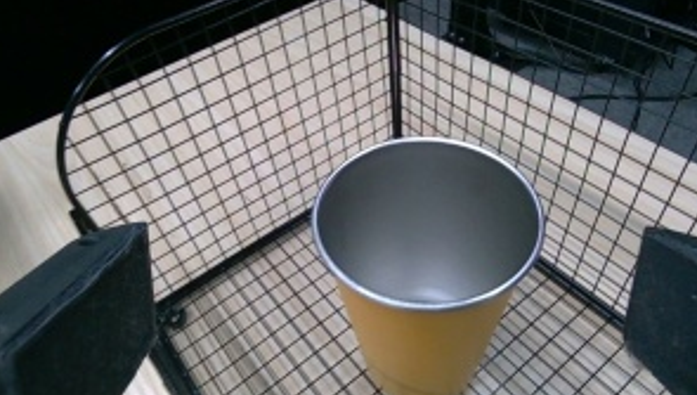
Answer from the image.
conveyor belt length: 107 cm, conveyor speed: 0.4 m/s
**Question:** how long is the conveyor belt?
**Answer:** The conveyor belt is 107 cm long.

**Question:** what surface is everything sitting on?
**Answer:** a light wood-grain tabletop

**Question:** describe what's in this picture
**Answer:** An empty yellow metal cup with a silver interior stands in a black wire basket on a light wood-grain surface, with dark gripper fingers at both sides.

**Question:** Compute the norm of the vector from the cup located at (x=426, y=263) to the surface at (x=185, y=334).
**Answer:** approx. 14.7 cm

